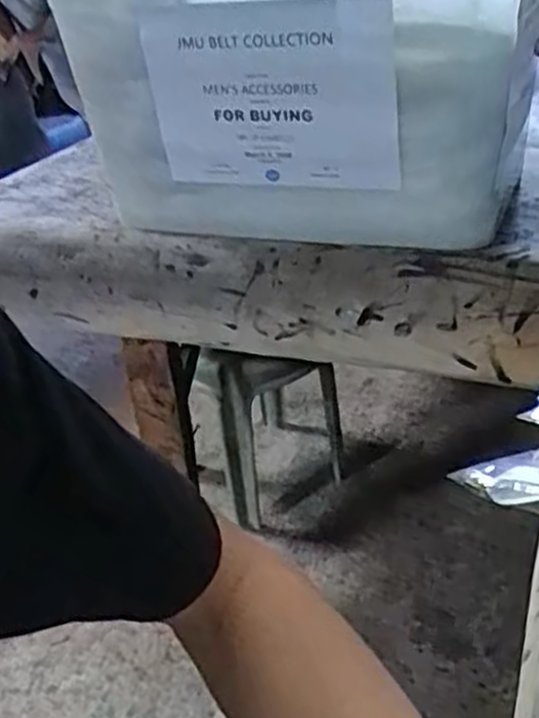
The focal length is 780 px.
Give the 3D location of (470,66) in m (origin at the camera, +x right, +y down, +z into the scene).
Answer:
(0.202, -0.295, 0.767)

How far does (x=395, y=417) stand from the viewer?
191.8 centimetres

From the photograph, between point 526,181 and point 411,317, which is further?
point 526,181

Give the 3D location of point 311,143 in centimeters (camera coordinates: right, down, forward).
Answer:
(4.8, -24.2, 86.6)

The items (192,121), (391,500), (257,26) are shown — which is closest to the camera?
(257,26)

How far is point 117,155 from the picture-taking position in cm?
99.8

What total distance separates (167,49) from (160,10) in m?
0.042

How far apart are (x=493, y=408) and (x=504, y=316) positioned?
112.4 cm

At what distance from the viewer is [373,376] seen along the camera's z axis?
6.795ft

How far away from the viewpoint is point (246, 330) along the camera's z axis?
39.00 inches

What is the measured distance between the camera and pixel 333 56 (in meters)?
0.797

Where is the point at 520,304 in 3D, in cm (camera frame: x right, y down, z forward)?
(27.3, -5.9, 83.3)

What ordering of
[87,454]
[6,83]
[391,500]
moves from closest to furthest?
[87,454]
[391,500]
[6,83]

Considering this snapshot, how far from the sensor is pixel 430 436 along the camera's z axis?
1.812 metres

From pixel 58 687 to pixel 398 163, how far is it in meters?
1.079

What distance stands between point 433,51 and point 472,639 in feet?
3.314

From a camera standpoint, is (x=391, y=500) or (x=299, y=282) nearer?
(x=299, y=282)

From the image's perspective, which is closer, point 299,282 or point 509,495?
point 509,495

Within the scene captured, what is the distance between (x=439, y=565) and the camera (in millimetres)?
1524

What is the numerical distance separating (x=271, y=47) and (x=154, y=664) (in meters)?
1.073

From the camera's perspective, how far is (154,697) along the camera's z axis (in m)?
1.354

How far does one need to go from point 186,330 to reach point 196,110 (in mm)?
281

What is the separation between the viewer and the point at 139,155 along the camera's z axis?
97.5cm
